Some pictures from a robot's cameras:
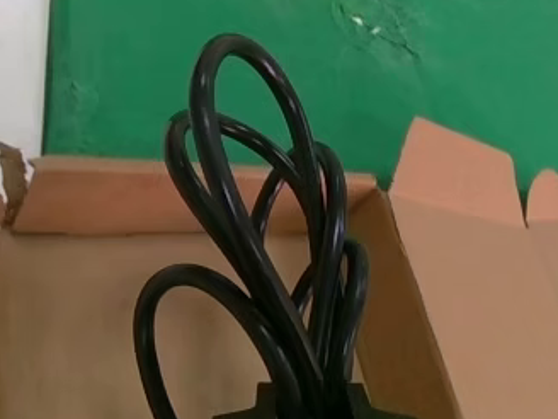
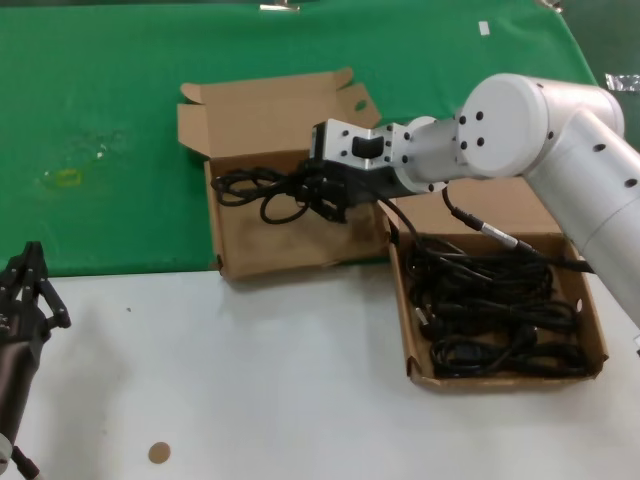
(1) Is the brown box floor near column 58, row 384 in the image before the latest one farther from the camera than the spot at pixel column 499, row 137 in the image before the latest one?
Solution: no
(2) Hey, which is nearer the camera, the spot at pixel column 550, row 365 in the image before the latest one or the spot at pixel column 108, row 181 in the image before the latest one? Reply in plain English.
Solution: Of the spot at pixel column 550, row 365 in the image before the latest one and the spot at pixel column 108, row 181 in the image before the latest one, the lower depth value goes to the spot at pixel column 108, row 181 in the image before the latest one.
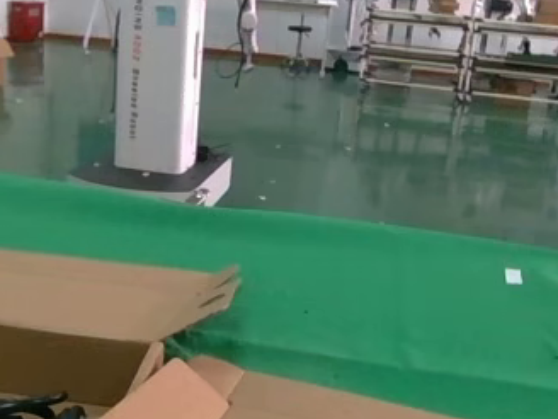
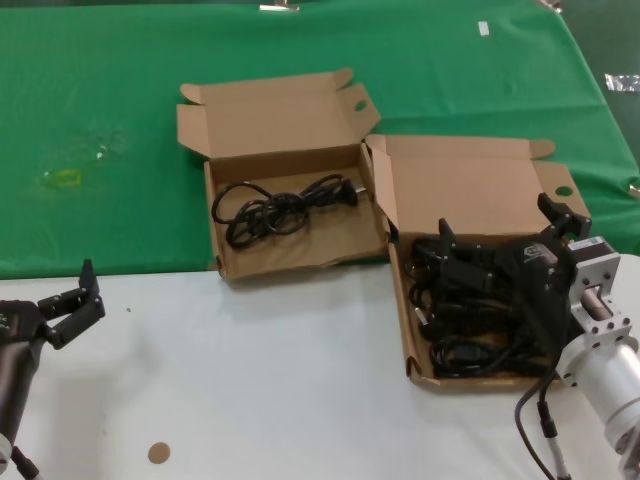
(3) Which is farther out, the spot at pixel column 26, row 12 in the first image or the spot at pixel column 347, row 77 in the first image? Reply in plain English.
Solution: Seen from the camera, of the spot at pixel column 26, row 12 in the first image and the spot at pixel column 347, row 77 in the first image the further one is the spot at pixel column 347, row 77 in the first image.
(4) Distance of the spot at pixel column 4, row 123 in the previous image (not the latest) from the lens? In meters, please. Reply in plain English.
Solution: The depth of the spot at pixel column 4, row 123 in the previous image (not the latest) is 4.244 metres.
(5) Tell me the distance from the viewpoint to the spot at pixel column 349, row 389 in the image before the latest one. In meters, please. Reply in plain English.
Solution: The distance from the camera to the spot at pixel column 349, row 389 in the image before the latest one is 0.499 metres.
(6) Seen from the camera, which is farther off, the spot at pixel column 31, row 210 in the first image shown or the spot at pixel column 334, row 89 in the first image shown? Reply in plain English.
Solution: Given the spot at pixel column 31, row 210 in the first image shown and the spot at pixel column 334, row 89 in the first image shown, the farther one from the lens is the spot at pixel column 334, row 89 in the first image shown.
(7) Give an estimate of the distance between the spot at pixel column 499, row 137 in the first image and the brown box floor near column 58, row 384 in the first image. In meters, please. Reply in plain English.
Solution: Going straight from the spot at pixel column 499, row 137 in the first image to the brown box floor near column 58, row 384 in the first image covers 0.374 metres.
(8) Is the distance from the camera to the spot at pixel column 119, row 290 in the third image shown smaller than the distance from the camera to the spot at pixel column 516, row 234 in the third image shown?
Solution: yes
